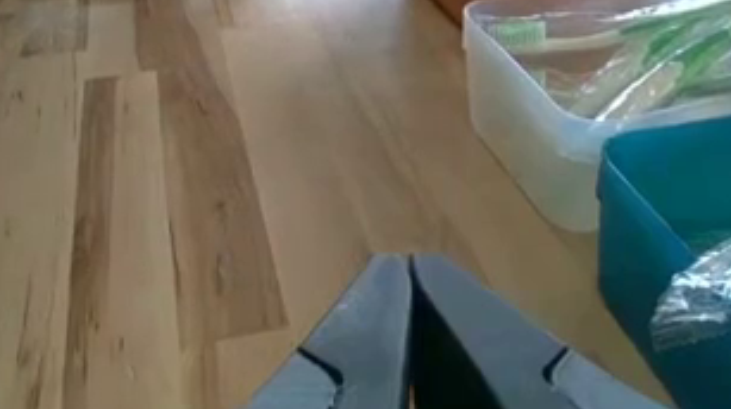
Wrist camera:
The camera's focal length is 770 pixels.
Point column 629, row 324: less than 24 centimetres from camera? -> No
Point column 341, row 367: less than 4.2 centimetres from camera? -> No
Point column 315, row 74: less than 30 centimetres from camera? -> No
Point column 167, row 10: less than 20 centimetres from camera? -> No
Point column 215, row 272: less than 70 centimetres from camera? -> Yes
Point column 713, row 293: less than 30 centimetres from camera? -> Yes
